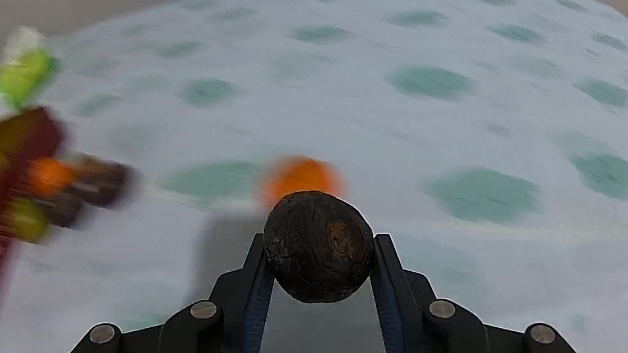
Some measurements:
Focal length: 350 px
Q1. Would you mind estimating how wide the dark wrinkled fruit seen at [319, 241] is (inches)?
A1. 1.4 in

Q2. How long would a straight line from the orange seen at [51, 176] to the dark wrinkled fruit seen at [319, 241] be (inches)?
A2. 9.8 in

Q3. Depth to the orange seen at [51, 176], please. I need it in inches.
A3. 8.6 in

